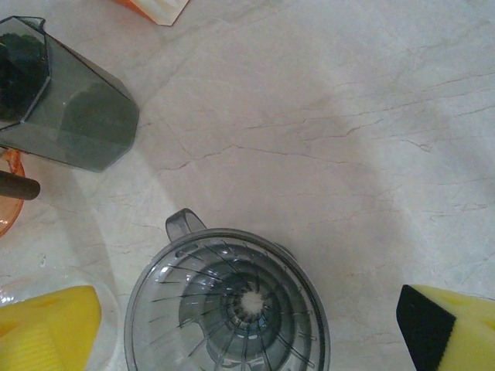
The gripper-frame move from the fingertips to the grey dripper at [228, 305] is 13 millimeters to the left, 102 millimeters down and 91 millimeters forward.
